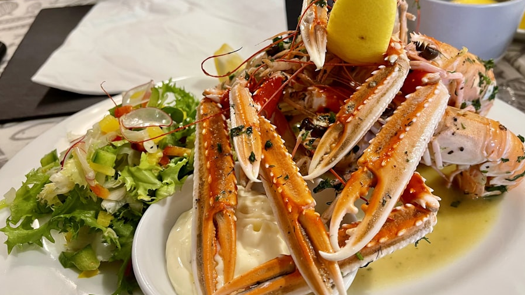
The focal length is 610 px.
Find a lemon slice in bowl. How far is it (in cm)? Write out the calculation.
Pixel: (474, 0)
Endpoints: (451, 0), (497, 2)
Apparent size = √((497 - 451)² + (2 - 0)²) = 46 px
Physical size ≈ 3.7 cm
Depth = focal length · physical size / apparent size = 610 · 3.7 / 46 = 49.1 cm
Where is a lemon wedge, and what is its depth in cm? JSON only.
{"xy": [364, 10], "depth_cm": 31.5}
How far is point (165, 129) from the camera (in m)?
0.399
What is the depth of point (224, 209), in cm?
31.9
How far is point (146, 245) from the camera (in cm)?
33.5
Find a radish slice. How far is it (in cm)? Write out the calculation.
Pixel: (145, 118)
Endpoints: (119, 120), (171, 117)
Apparent size = √((171 - 119)² + (120 - 117)²) = 52 px
Physical size ≈ 3.4 cm
Depth = focal length · physical size / apparent size = 610 · 3.4 / 52 = 39.9 cm
